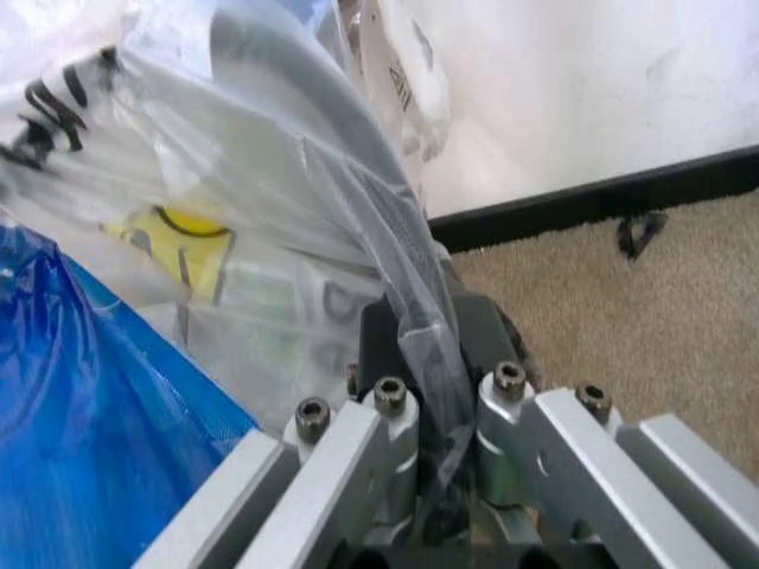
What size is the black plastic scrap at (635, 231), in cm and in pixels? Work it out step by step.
True size ~ 6.7 cm
Edge pixels: (620, 250), (652, 212)
Size in the image = sqrt((652 - 620)**2 + (250 - 212)**2) = 50 px
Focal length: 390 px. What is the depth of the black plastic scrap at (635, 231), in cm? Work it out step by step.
Distance from the camera = focal length * true size / size in the image = 390 * 6.7 / 50 = 52.3 cm
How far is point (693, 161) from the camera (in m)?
0.48
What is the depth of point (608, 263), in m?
0.49
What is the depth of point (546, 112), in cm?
43.9
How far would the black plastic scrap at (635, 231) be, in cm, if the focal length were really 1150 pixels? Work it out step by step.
Distance from the camera = focal length * true size / size in the image = 1150 * 6.7 / 50 = 154.1 cm
